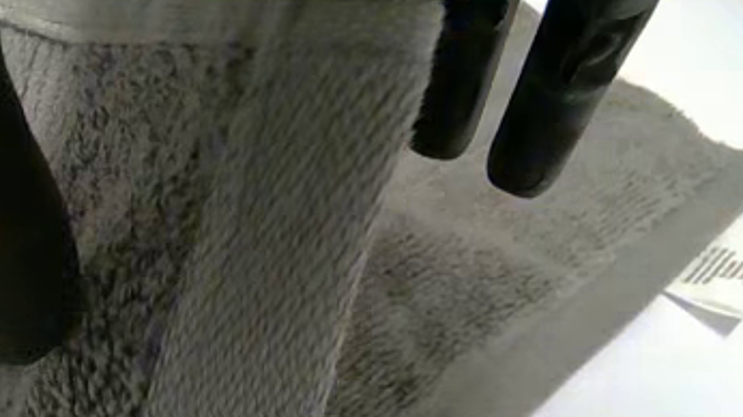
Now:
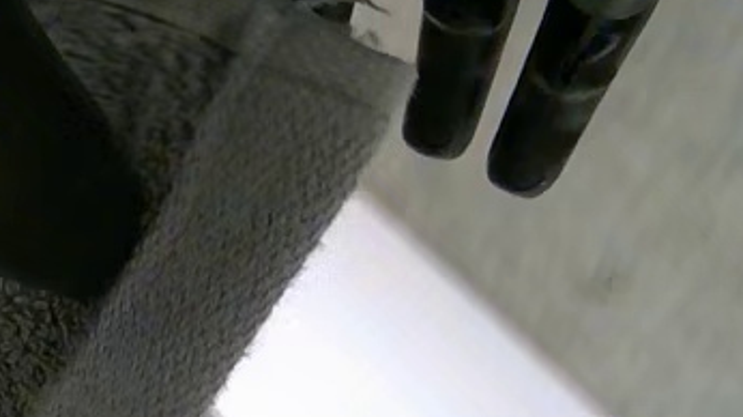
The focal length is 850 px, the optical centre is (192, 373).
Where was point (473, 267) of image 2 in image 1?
out of view
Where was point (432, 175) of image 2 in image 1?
out of view
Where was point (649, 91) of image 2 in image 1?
out of view
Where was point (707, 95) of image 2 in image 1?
out of view
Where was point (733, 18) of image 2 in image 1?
out of view
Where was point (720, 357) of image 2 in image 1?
out of view
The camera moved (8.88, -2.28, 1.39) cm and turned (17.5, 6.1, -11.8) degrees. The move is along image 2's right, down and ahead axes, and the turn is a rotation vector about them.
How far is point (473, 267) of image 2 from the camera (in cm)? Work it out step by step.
Match in image 1: out of view, so can't triangulate
Depth by eye ~ 67.1 cm
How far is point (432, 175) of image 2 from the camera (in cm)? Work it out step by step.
Match in image 1: out of view, so can't triangulate
Depth by eye ~ 68.5 cm
